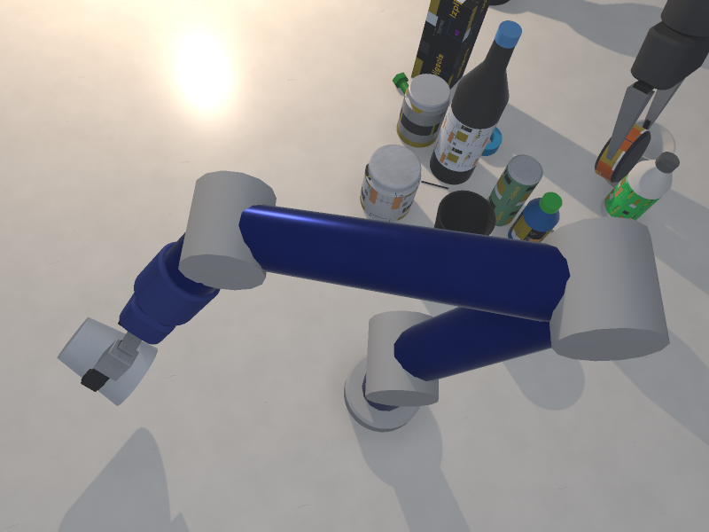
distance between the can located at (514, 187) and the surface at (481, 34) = 44 centimeters.
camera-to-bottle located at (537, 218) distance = 87 centimeters.
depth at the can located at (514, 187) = 86 centimeters.
